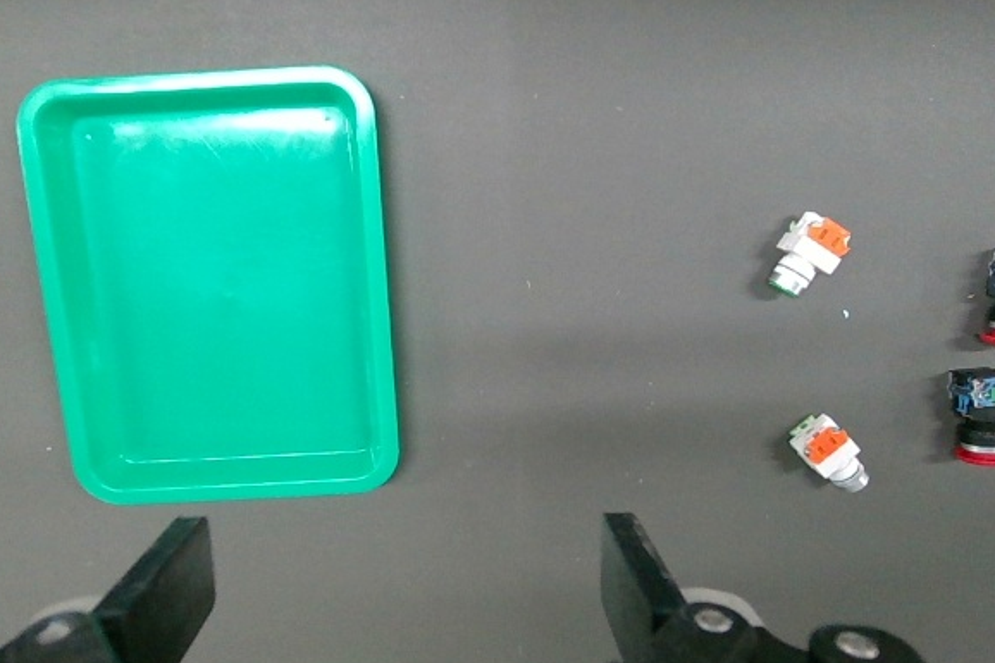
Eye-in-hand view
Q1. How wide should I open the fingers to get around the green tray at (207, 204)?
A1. About 26.4 centimeters across.

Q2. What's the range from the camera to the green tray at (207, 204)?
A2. About 52.5 centimeters.

